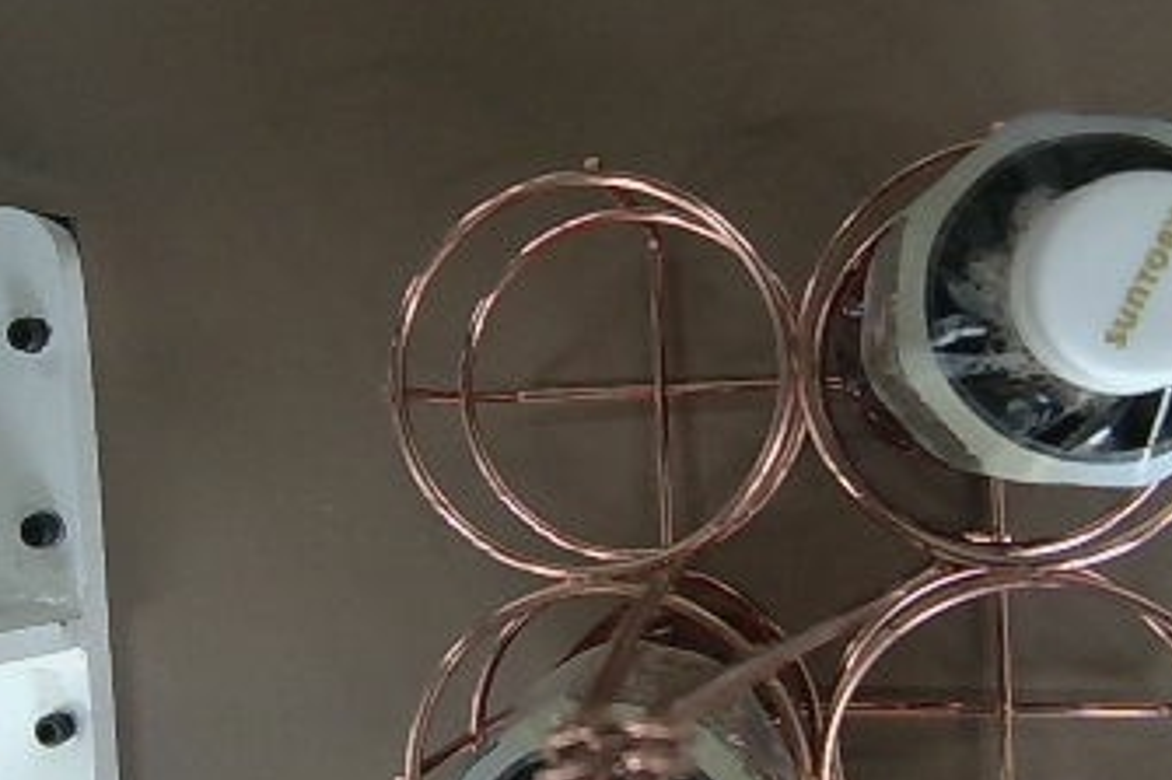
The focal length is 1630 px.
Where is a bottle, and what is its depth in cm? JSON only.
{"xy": [1072, 299], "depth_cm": 23.9}
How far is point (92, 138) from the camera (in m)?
0.494
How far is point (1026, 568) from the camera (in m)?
0.425
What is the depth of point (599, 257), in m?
0.456
